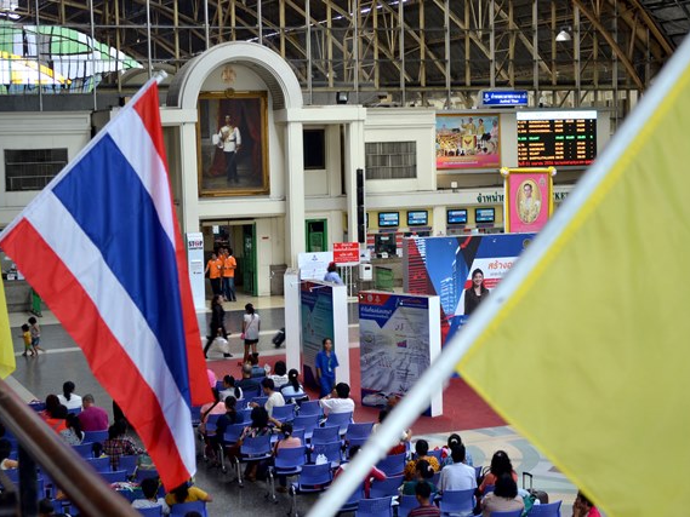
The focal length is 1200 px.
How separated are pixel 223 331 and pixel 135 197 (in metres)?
16.5

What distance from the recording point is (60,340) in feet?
87.4

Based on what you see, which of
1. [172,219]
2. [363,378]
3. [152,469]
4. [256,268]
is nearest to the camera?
[172,219]

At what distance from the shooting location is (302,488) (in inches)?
526

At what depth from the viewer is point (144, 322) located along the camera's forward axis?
807cm

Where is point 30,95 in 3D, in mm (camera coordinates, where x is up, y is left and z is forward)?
(4743, 9100, 34633)

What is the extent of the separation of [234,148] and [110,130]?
83.8ft

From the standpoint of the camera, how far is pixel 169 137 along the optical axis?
110 ft

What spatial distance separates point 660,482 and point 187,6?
36938 millimetres

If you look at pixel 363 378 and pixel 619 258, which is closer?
pixel 619 258

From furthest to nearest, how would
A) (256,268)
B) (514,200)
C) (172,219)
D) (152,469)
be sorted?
(256,268) > (514,200) > (152,469) > (172,219)

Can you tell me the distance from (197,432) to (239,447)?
7.93 ft

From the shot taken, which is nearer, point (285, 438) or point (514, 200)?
point (285, 438)

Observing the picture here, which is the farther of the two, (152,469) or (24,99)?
(24,99)

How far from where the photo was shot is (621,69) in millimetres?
41500

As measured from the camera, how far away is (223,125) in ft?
110

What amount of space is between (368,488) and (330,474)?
2.60 ft

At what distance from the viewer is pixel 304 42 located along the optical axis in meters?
37.9

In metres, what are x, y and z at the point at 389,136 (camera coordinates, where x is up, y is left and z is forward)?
(3.60, -1.32, 35.26)

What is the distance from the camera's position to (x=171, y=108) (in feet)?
105

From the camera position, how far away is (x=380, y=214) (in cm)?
3495

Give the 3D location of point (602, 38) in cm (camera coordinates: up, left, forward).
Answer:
(761, -886, 4140)

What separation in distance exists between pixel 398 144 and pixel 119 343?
1103 inches
